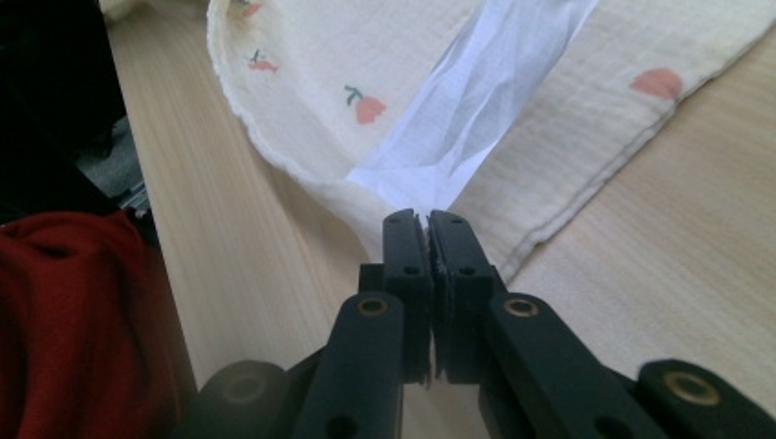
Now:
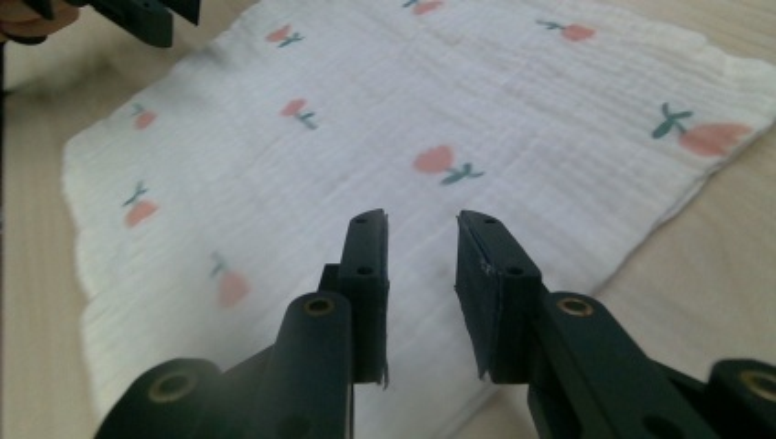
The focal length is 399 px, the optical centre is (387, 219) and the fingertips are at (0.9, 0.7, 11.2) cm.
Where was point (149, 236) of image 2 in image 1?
[279, 78]
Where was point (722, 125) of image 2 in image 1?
out of view
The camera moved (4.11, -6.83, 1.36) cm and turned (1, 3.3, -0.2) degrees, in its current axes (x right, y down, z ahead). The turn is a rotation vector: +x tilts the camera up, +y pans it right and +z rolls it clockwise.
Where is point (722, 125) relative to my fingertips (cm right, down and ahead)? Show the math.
In image 1: out of view, so can't triangulate
Estimated depth ≈ 14.4 cm
Right of the camera = (x − centre x) × depth ÷ focal length = (722 − 387) × 14.4 ÷ 399 = 12.1 cm
Down from the camera = (y − centre y) × depth ÷ focal length = (125 − 219) × 14.4 ÷ 399 = -3.4 cm
From the fingertips = (right, down, depth) − fingertips = (12.1, -3.4, 14.4) − (0.9, 0.7, 11.2) = (11.2, -4.1, 3.2) cm
If I closed now, would that point be between the fingertips? no
